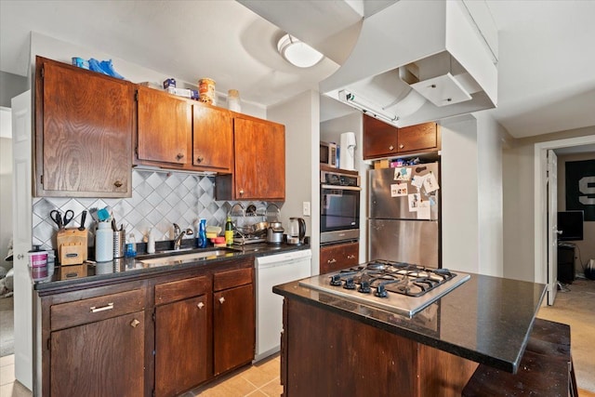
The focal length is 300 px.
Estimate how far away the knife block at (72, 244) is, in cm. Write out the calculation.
Edges: (71, 227), (71, 265)
Actual span ≈ 23.0 cm
Span in the image = 265 − 227 = 38 px
Distance = focal length × actual span / span in the image = 300 × 23.0 / 38 = 181.6 cm
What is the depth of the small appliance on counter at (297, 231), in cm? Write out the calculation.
Edges: (296, 217), (296, 245)
Actual span ≈ 25.3 cm
Span in the image = 245 − 217 = 28 px
Distance = focal length × actual span / span in the image = 300 × 25.3 / 28 = 271.1 cm
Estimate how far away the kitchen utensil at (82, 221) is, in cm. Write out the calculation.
Edges: (85, 209), (81, 230)
Actual span ≈ 13.8 cm
Span in the image = √((85 − 81)² + (230 − 209)²) = 21 px
Distance = focal length × actual span / span in the image = 300 × 13.8 / 21 = 197.1 cm
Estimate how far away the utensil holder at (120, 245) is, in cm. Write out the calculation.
Edges: (119, 230), (119, 258)
Actual span ≈ 19.4 cm
Span in the image = 258 − 230 = 28 px
Distance = focal length × actual span / span in the image = 300 × 19.4 / 28 = 207.9 cm
